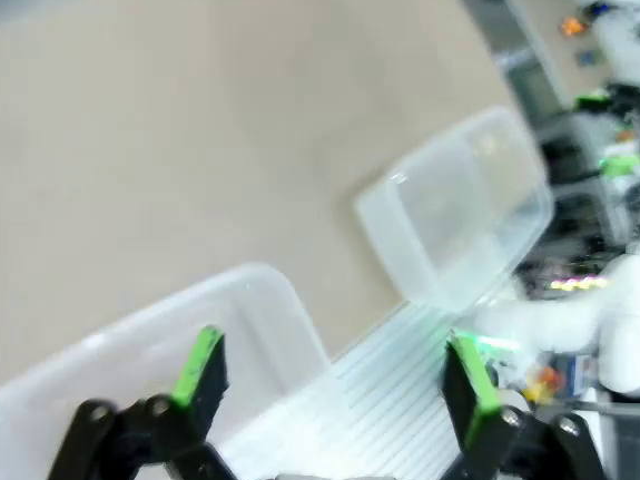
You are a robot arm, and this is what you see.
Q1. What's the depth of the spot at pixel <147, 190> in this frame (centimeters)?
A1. 41.3

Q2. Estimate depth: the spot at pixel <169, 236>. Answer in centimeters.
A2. 41.8

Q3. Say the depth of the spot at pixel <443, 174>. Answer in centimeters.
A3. 63.6

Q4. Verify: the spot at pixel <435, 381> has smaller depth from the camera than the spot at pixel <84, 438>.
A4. No.

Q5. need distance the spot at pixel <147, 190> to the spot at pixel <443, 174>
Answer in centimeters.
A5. 45.4

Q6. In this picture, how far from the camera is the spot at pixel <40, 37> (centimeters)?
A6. 37.0

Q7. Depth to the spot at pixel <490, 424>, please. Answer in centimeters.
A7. 9.1

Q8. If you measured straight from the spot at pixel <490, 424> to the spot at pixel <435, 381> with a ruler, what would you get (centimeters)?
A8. 72.1

